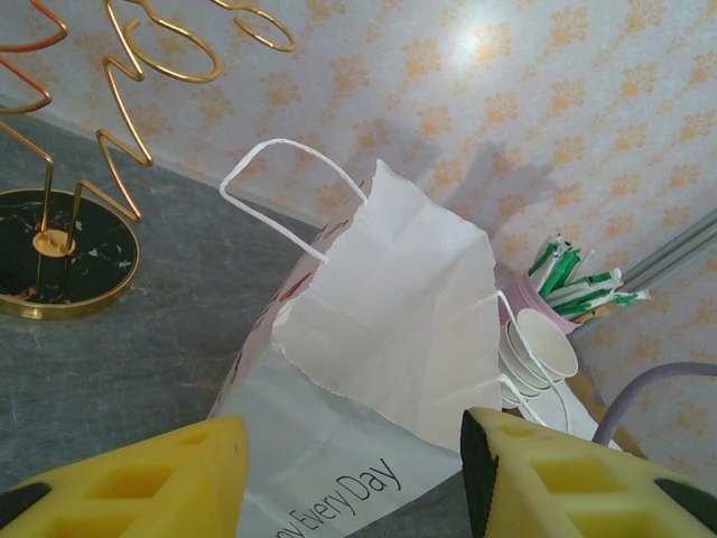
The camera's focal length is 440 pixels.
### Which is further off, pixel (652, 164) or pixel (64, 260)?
pixel (652, 164)

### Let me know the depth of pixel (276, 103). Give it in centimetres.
60.4 cm

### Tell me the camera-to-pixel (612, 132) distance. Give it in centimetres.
66.5 cm

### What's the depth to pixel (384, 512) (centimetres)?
25.0 cm

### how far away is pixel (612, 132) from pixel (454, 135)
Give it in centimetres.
24.4 cm

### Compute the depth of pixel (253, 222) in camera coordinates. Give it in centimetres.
63.8 cm

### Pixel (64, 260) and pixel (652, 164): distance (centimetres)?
83.5 cm

